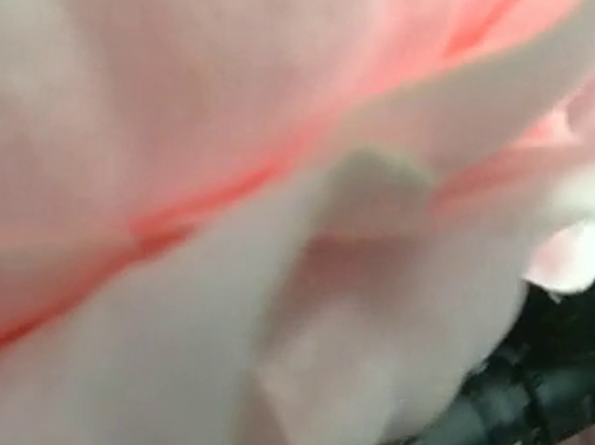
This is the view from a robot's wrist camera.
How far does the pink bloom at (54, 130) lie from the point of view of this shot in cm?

6.2 centimetres.

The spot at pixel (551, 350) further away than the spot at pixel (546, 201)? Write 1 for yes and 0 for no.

1

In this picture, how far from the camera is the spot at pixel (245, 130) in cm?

6.7 centimetres.

